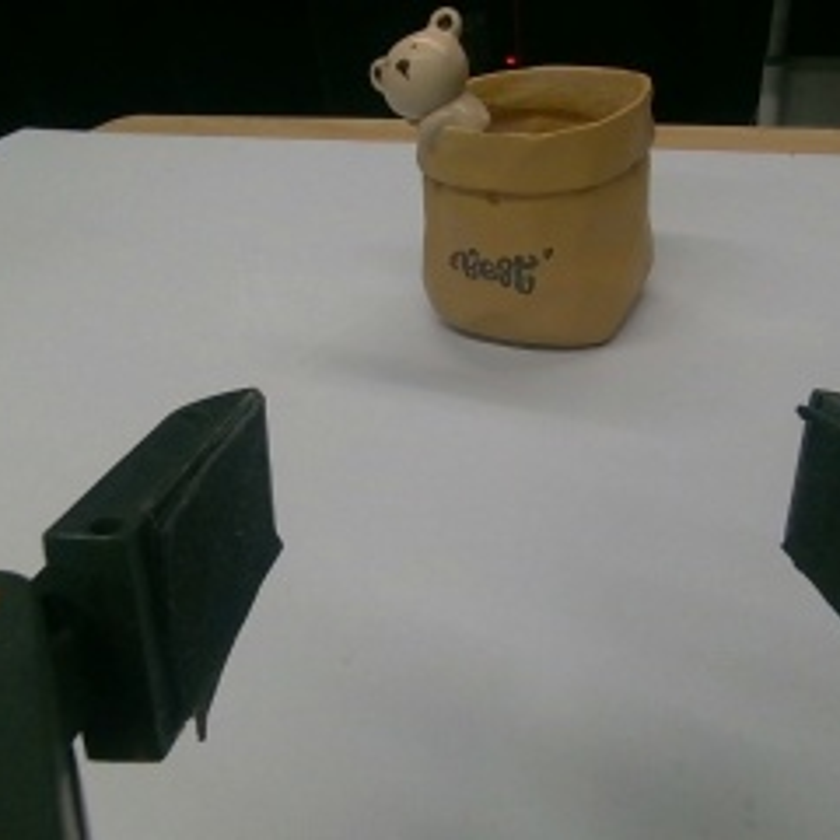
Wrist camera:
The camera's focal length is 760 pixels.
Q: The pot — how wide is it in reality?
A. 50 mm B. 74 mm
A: B
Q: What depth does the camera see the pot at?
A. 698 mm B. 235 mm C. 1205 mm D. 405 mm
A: B
